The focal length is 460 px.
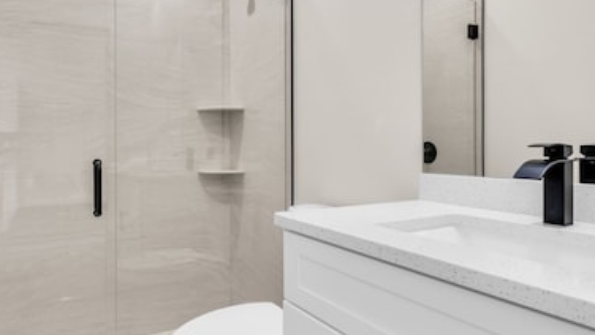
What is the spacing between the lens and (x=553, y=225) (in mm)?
986

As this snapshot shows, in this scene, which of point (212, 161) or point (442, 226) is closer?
point (442, 226)

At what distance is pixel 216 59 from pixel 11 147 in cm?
104

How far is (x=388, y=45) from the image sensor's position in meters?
1.56

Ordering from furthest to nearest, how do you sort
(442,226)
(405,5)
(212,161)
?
(212,161), (405,5), (442,226)

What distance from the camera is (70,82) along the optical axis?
2.08 metres

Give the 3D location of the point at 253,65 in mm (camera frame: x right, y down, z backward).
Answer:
(-221, -514, -2298)

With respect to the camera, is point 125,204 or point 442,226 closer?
point 442,226

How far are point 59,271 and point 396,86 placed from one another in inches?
66.8

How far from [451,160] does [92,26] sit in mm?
1725

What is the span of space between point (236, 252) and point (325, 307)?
1527 mm

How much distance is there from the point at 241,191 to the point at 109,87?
818mm

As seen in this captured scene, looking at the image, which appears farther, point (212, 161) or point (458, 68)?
point (212, 161)

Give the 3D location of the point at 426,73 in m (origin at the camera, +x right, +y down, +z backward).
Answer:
(0.40, -0.29, -1.44)

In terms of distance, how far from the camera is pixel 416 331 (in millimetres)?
713

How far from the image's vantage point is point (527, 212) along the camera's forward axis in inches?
44.2

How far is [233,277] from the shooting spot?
94.9 inches

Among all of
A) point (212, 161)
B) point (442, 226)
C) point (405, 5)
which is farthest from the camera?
point (212, 161)

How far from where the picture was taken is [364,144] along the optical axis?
65.8 inches

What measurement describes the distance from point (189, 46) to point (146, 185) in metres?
0.74

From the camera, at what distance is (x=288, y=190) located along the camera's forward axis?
2149 mm

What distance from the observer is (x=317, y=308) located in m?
0.95

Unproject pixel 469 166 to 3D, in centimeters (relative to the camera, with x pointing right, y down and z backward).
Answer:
(48, 0, -129)
